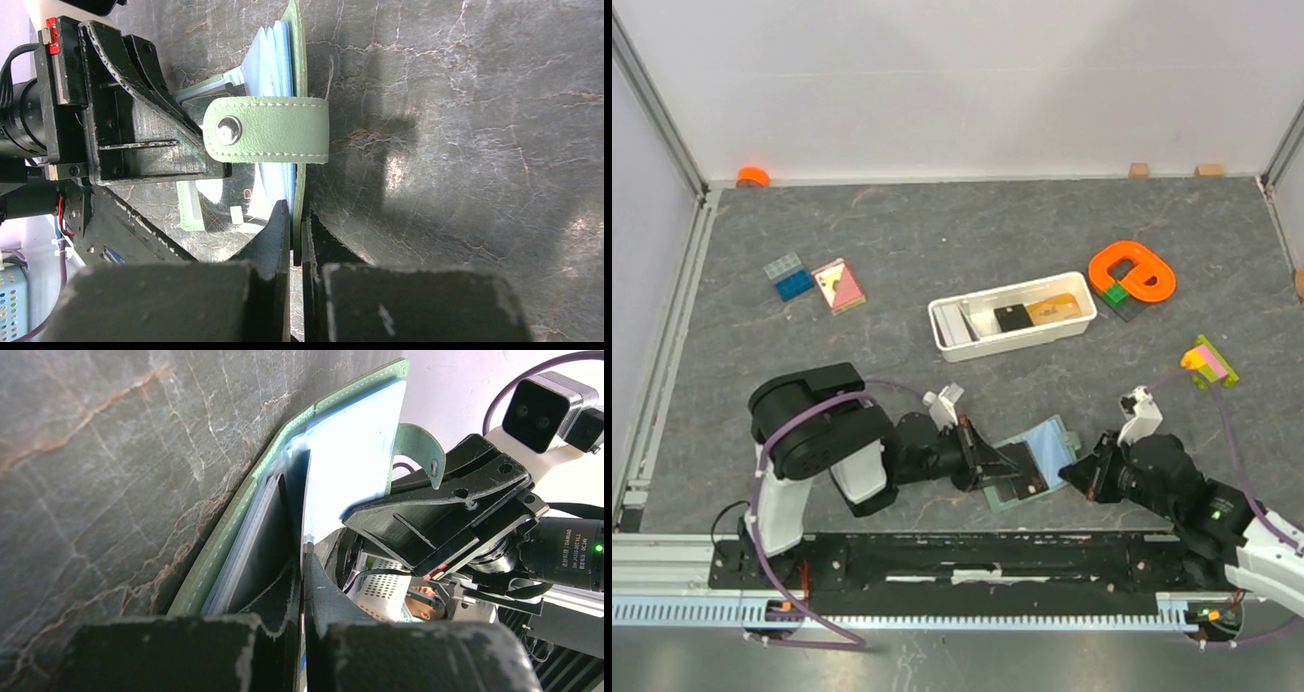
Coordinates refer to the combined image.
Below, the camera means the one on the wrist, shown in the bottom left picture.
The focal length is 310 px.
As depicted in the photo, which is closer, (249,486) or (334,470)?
(249,486)

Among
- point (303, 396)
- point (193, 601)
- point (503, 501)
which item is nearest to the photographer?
point (193, 601)

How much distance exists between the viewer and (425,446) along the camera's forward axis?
177 millimetres

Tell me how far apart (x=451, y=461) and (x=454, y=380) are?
42.3 centimetres

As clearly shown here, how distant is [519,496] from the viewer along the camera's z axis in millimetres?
206

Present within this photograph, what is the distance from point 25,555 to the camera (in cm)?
4.3

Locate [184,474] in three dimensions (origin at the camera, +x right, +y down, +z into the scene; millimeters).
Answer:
(-29, -11, 72)

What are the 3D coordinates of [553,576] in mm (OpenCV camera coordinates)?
(200, 44, 247)

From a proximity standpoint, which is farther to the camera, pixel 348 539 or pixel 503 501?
pixel 348 539

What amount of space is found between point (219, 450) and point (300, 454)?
0.177ft

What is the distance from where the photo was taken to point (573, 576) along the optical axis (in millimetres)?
235

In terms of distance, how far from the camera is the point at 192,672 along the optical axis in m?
0.031

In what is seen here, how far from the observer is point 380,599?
2.315 ft

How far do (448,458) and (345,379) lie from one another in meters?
0.096

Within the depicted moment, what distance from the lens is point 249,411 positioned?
0.092m

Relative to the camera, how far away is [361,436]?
0.154m

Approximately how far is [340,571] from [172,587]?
276mm
